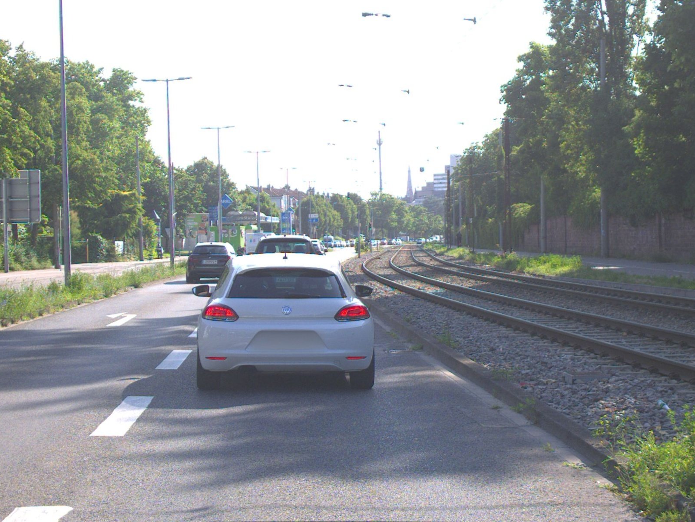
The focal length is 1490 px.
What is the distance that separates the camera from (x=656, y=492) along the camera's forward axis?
27.2ft

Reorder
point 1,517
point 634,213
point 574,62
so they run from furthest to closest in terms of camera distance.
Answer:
point 574,62
point 634,213
point 1,517

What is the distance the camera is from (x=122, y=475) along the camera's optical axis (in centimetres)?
975

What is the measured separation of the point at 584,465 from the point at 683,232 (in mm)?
49565

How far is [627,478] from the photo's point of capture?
30.4ft

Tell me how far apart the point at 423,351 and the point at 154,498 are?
1198 centimetres

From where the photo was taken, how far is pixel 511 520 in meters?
8.16

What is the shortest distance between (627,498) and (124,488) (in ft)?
10.0

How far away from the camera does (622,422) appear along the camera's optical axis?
11.9 meters

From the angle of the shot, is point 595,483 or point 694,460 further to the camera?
point 595,483

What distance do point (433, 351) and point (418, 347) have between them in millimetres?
1205

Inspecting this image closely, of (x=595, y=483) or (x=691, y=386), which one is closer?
(x=595, y=483)

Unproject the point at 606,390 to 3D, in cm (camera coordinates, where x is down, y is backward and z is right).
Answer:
(118, -1375, 238)

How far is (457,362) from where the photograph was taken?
59.0 feet

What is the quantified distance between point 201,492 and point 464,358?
909cm

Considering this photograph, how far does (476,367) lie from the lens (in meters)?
16.8

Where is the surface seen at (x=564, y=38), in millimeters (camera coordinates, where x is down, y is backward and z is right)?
(-10885, -73479, 10707)

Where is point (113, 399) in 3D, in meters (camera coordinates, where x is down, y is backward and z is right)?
(1.33, -14.33, -2.26)

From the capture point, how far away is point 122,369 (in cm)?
1814

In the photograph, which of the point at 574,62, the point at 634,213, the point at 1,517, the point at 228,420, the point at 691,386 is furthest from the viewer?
the point at 574,62

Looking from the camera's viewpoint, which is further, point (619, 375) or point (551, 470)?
point (619, 375)

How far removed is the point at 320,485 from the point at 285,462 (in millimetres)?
958

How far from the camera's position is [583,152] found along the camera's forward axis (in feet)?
248
